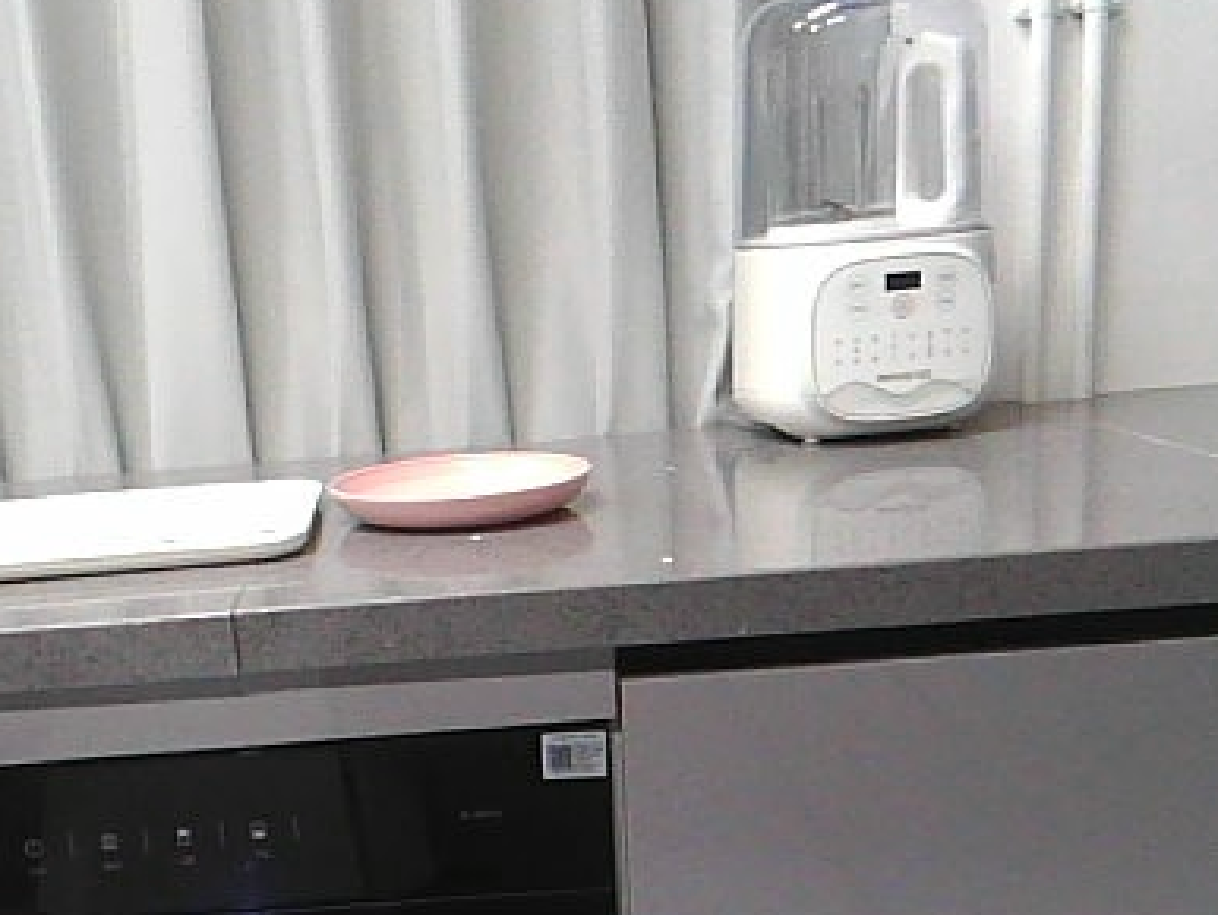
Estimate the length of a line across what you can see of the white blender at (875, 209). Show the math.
Real span ~ 22.1 cm
Edge pixels: (739, 209), (979, 209)
Apparent span = 979 - 739 = 240 px
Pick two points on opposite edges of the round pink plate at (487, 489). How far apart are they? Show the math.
Real span ~ 17.9 cm
Edge pixels: (336, 498), (582, 484)
Apparent span = sqrt((582 - 336)**2 + (498 - 484)**2) = 246 px
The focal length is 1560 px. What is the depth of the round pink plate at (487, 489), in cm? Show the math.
Distance = focal length * real span / apparent span = 1560 * 17.9 / 246 = 113.5 cm
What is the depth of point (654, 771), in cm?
97.3
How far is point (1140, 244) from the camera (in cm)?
148.5
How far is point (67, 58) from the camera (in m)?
1.462
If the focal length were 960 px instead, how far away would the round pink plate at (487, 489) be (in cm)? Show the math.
Distance = focal length * real span / apparent span = 960 * 17.9 / 246 = 69.9 cm
